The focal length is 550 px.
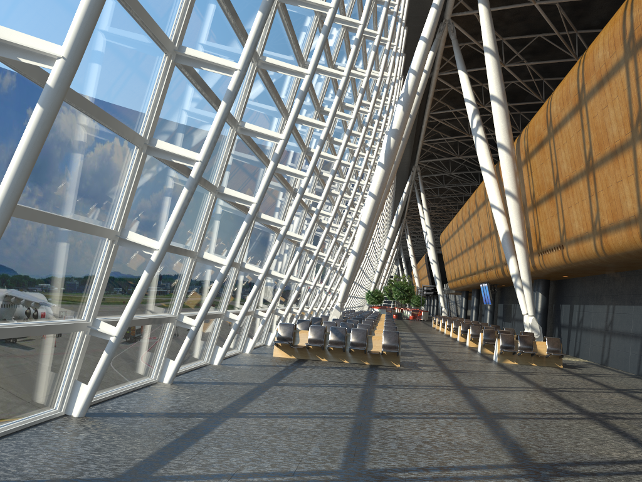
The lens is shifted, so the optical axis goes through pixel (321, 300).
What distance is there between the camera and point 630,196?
12.2m

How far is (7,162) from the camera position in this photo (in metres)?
4.53

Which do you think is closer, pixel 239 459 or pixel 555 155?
pixel 239 459

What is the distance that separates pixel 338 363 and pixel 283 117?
5.94 meters

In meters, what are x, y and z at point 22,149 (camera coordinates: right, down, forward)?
(-1.99, -1.01, 3.68)

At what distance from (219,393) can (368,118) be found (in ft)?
36.8

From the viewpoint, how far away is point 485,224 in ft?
93.0

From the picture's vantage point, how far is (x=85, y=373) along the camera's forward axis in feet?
22.8

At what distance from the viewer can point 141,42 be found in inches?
229

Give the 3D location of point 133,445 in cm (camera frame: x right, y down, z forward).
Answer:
(-187, 144, 550)

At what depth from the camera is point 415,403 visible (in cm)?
892

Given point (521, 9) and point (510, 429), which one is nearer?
point (510, 429)

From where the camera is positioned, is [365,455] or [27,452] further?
[365,455]

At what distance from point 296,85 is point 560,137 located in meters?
8.31

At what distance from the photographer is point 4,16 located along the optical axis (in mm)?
4041

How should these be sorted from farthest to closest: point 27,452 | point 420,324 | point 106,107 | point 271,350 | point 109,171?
point 420,324 → point 271,350 → point 109,171 → point 106,107 → point 27,452

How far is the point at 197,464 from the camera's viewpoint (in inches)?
198

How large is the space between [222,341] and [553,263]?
465 inches

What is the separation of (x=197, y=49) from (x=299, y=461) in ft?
17.2

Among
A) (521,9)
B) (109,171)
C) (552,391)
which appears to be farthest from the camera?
(521,9)

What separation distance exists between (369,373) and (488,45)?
13.5 meters

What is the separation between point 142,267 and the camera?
296 inches

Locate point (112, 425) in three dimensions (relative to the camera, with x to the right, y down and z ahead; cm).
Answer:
(-235, 140, 622)
